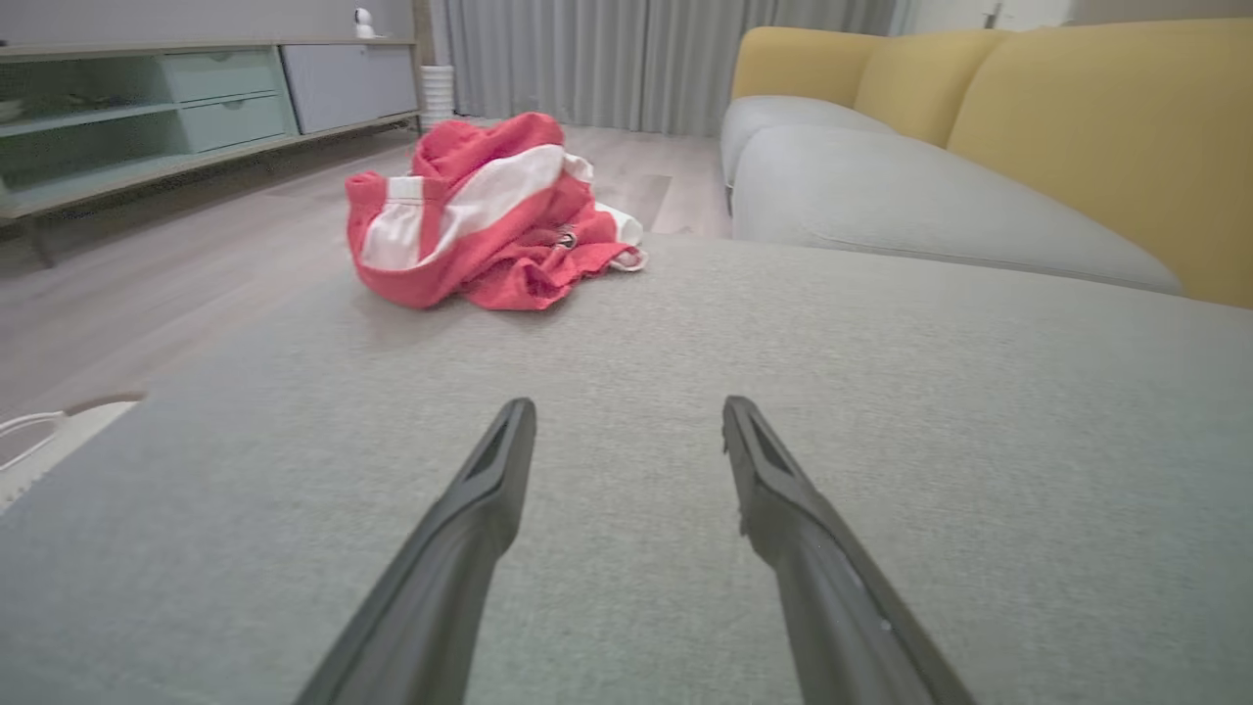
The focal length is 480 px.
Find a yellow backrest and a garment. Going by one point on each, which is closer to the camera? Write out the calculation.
Yellow backrest: at (1107, 109), depth ≈ 84.0 cm
Garment: at (489, 228), depth ≈ 33.0 cm
Depths: 33.0 < 84.0
Answer: garment
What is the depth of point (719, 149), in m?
3.105
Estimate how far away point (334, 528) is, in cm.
19.5
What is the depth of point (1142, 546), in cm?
19.1
